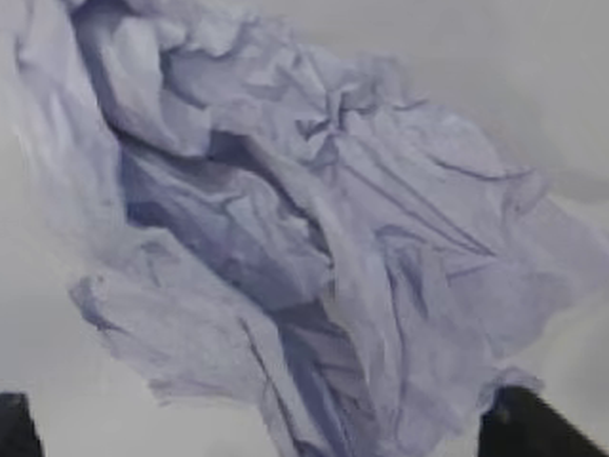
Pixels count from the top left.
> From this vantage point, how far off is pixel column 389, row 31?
18.3 cm
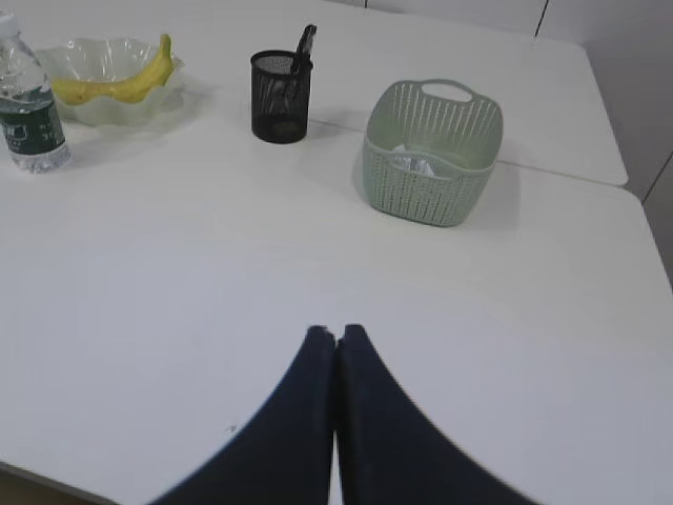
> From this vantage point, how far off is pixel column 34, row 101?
56.7 cm
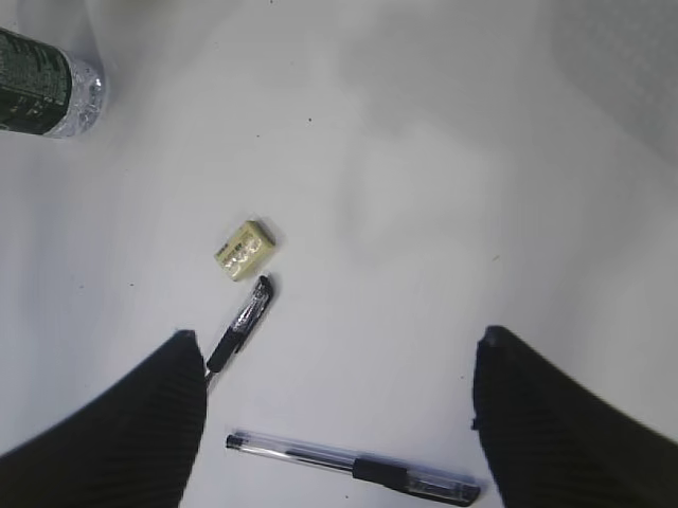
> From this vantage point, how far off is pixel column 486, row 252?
27.2 cm
